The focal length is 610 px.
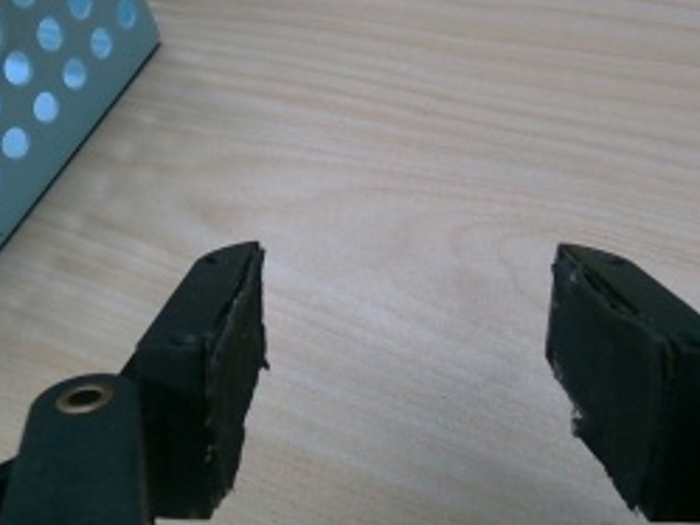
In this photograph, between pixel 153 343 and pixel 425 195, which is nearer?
pixel 153 343

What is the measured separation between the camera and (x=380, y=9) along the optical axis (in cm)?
22.3

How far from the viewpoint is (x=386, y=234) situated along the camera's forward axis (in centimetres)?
17.3

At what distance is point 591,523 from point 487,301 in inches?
2.20

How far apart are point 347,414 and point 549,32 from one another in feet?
0.481

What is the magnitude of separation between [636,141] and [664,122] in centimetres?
1.2

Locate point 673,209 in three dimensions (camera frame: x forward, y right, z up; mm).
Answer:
(166, 89, 15)

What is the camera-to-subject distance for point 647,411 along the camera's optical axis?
0.072 metres

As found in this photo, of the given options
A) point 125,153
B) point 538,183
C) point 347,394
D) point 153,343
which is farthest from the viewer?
point 125,153

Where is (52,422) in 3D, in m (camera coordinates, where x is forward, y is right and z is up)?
(0.064, -0.031, -0.017)

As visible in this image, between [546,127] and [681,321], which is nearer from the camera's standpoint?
[681,321]

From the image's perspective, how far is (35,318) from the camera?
17.3cm

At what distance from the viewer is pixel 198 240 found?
180 mm

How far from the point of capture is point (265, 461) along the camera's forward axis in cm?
14.5

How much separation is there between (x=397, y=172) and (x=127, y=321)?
8.8 centimetres

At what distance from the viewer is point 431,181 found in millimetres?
181

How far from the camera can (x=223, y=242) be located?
178 millimetres

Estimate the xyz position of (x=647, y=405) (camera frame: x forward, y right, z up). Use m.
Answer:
(0.072, 0.035, -0.017)

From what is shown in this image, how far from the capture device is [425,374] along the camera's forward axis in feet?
0.496

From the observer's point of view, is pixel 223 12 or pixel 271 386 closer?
pixel 271 386

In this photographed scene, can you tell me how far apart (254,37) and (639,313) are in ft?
0.611

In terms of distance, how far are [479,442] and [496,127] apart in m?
0.097

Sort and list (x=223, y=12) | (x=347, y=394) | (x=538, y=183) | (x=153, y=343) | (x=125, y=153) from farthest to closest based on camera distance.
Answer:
1. (x=223, y=12)
2. (x=125, y=153)
3. (x=538, y=183)
4. (x=347, y=394)
5. (x=153, y=343)
